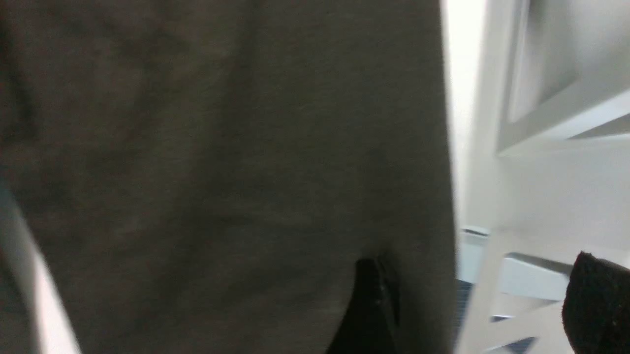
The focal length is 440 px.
From where this photo was taken, how far away is the surface at (555,108)? A rough figure will do. Reply in plain English.

About 267 mm from the camera.

From where this photo was taken, how far away is the surface at (556,204)? A rough figure will do. Reply in plain English.

About 345 mm from the camera.

From where this photo was taken, how far away is the surface at (560,249)? A rough figure will do. Reply in plain English.

About 345 mm from the camera.

From where this photo was taken, how far away is the surface at (480,223)? A rough figure will do. Reply in plain English.

About 363 mm from the camera.

From where this photo was taken, how far away is the surface at (367,337)? A rough figure will do. Reply in plain English.

About 84 mm from the camera.

From where this photo was taken, how far away is the surface at (544,46)? A rough figure will do. Reply in plain English.

About 328 mm from the camera.

Work out how far the surface at (560,249) is from the surface at (615,330). A rough figure will do. Reply in plain English.

The distance is about 269 mm.

